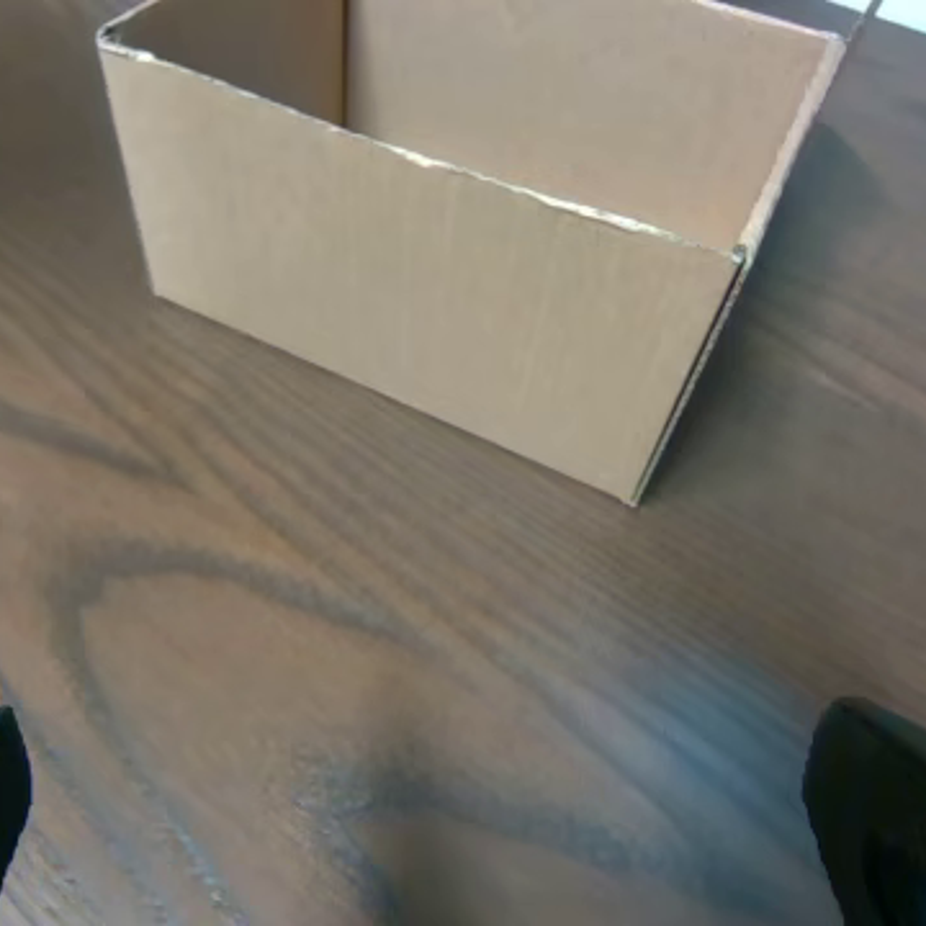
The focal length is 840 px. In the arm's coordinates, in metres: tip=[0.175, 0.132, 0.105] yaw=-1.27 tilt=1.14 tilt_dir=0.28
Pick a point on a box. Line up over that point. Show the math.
Box: at (456, 181)
Going straight down, the gripper lands: below the picture
Error right in the picture ≈ 0.013 m
Error up in the picture ≈ 0.163 m
Picture right, in the arm's axes = (cos(yaw), sin(yaw)) = (cos(-1.27), sin(-1.27)) = (0.296, -0.955)
Picture up, in the arm's axes = (-sin(yaw), cos(yaw)) = (0.955, 0.296)
Move = error right × picture right + error up × picture up = 0.013 × (0.296, -0.955) + 0.163 × (0.955, 0.296) = (0.160, 0.036) m
Goal = tip + move = (0.175, 0.132) + (0.160, 0.036) = (0.335, 0.168) m
Length of the move = √(0.160² + 0.036²) = 0.164 m
Lined up to begin with (within 0.02 m)? 0.164 ≥ 0.02, so no
